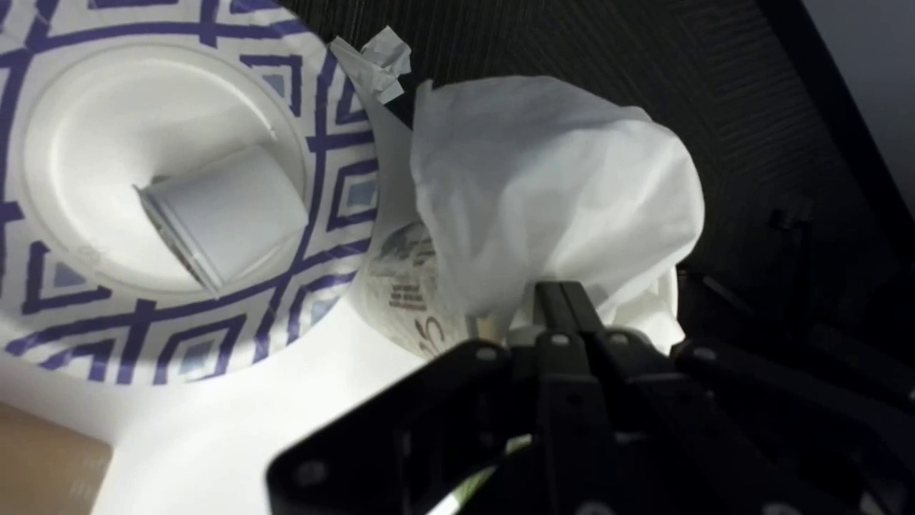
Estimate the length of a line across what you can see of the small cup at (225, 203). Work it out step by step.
Physical size: about 4.7 cm
Edges: (170, 247), (277, 163)
Size in pixels = sqrt((277 - 170)^2 + (247 - 163)^2) = 136 px
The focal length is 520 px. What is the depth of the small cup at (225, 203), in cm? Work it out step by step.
Distance from the camera = focal length * physical size / size in pixels = 520 * 4.7 / 136 = 18.0 cm
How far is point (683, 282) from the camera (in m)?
1.332
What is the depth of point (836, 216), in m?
1.608
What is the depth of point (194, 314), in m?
0.210
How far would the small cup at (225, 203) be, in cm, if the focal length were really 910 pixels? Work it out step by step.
Distance from the camera = focal length * physical size / size in pixels = 910 * 4.7 / 136 = 31.4 cm
